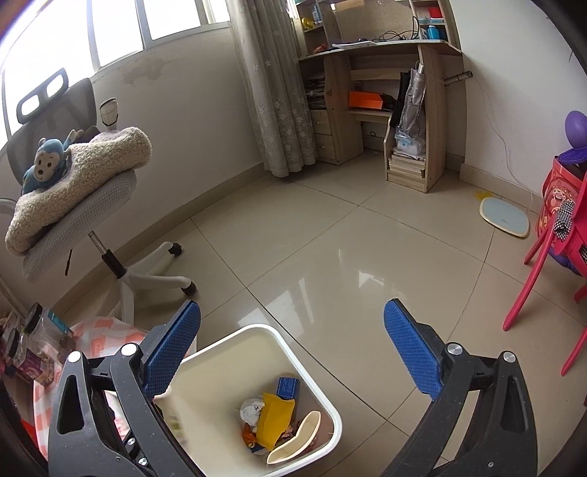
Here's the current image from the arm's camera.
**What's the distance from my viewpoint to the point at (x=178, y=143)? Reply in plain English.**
Looking through the camera, the point at (x=178, y=143) is about 41.8 inches away.

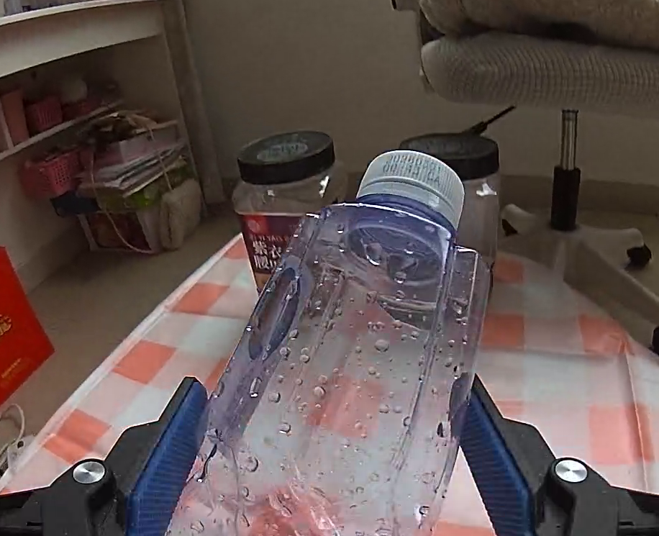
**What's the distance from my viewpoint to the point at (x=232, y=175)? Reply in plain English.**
Looking through the camera, the point at (x=232, y=175) is about 56.3 inches away.

